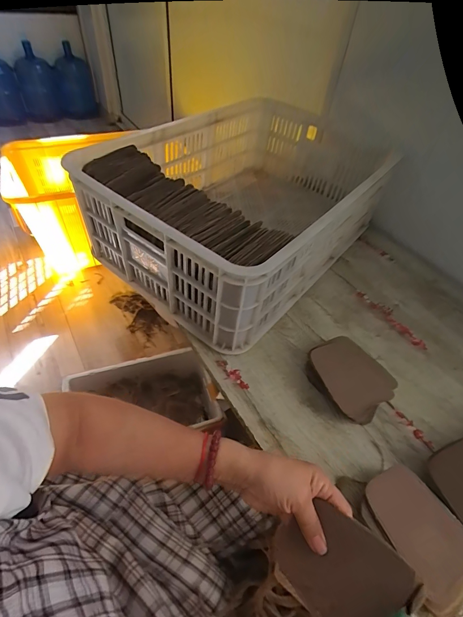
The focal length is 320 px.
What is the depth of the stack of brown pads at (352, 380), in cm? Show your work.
Edges: (309, 351), (375, 413)
True size ≈ 14.3 cm
Size in pixels = √((375 − 309)² + (413 − 351)²) = 91 px
Depth = focal length × true size / size in pixels = 320 × 14.3 / 91 = 50.3 cm
